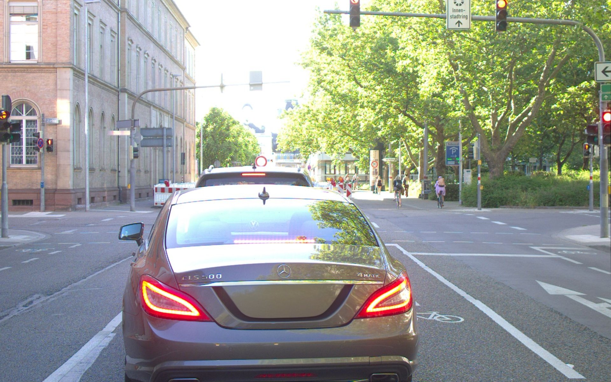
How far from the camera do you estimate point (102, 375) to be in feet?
27.6

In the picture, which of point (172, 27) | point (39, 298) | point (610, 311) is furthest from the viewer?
point (172, 27)

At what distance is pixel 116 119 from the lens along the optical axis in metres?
53.7

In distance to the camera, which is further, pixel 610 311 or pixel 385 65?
pixel 385 65

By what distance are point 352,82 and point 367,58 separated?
6.04ft

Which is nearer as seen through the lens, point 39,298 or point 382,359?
point 382,359

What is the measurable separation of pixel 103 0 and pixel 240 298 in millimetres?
45685

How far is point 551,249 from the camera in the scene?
2358cm

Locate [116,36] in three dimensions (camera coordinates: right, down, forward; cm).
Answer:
(-920, -739, 5380)

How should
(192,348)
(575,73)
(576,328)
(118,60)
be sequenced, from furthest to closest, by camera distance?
(575,73) > (118,60) > (576,328) > (192,348)

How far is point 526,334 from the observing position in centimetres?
1064

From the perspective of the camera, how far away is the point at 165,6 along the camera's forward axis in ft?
229

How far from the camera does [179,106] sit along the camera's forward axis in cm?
7724

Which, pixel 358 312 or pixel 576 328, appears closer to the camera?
pixel 358 312

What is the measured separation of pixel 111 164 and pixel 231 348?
47493 mm

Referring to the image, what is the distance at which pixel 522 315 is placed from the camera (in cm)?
1205

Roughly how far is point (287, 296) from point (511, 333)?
507 cm

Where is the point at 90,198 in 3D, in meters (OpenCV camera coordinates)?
(-9.22, 0.49, 47.10)

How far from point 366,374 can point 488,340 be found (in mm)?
4398

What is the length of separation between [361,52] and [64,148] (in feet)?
102

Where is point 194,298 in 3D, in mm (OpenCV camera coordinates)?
(-622, 626, 6204)

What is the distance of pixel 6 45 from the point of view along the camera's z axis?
44775mm

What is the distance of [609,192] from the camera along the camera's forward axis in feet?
159
